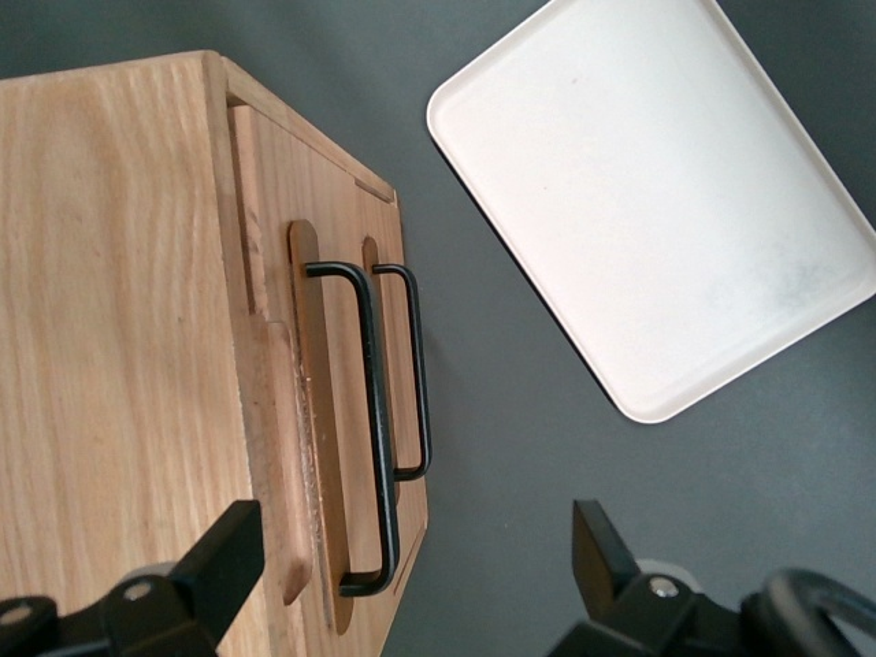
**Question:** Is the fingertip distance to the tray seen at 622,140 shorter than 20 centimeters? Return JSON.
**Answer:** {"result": false}

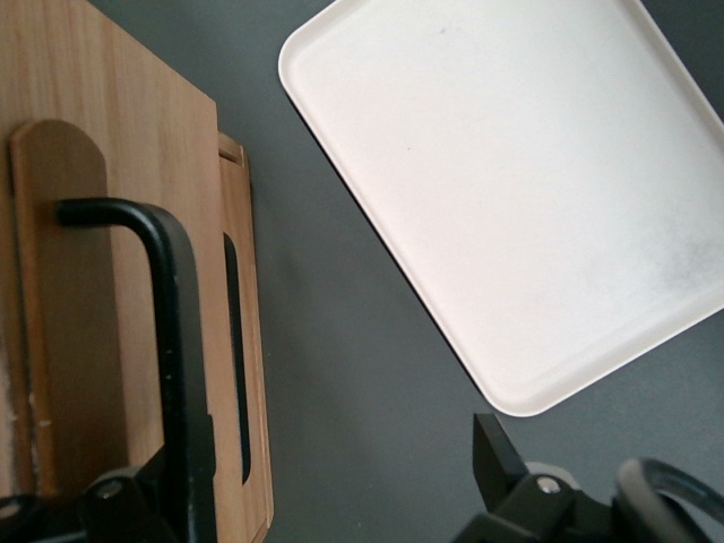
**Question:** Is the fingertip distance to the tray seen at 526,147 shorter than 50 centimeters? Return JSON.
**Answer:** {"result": true}

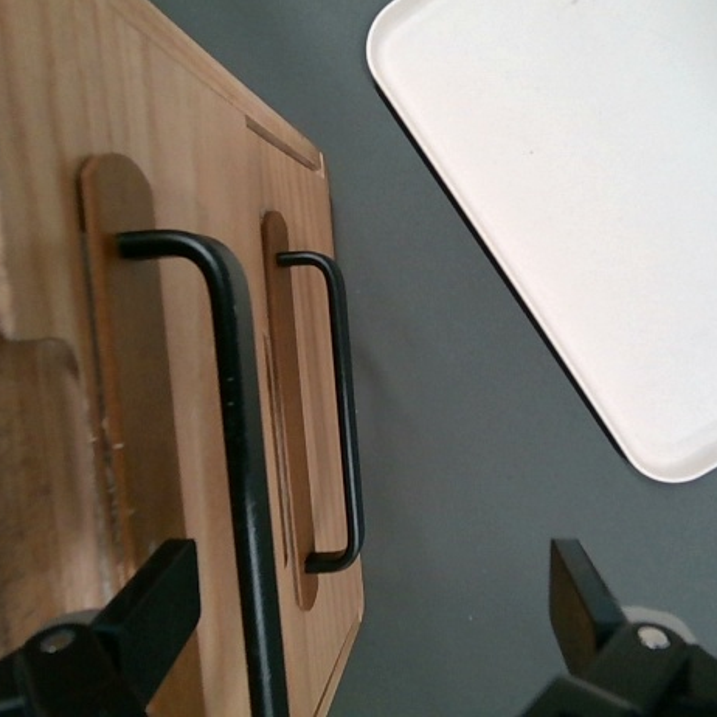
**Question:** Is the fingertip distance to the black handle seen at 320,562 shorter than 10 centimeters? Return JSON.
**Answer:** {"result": false}

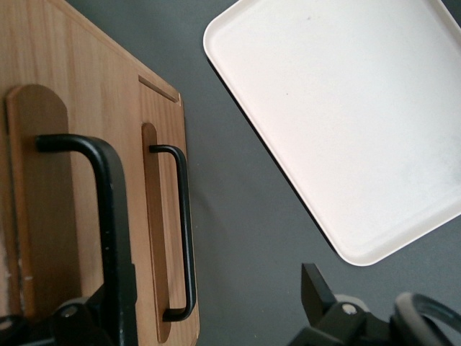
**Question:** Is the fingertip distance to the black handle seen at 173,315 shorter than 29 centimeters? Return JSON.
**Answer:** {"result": true}

